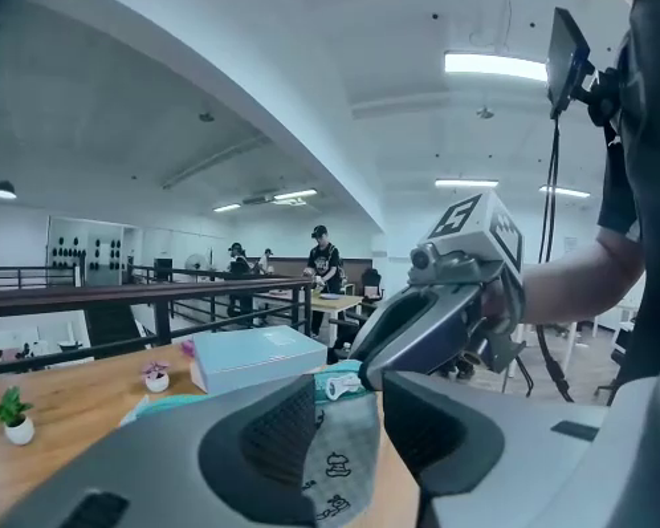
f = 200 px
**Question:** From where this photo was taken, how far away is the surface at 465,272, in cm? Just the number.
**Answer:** 14

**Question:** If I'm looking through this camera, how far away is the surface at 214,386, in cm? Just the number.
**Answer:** 33

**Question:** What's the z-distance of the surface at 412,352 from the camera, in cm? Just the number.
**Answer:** 11

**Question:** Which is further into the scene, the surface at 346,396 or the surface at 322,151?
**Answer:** surface at 322,151

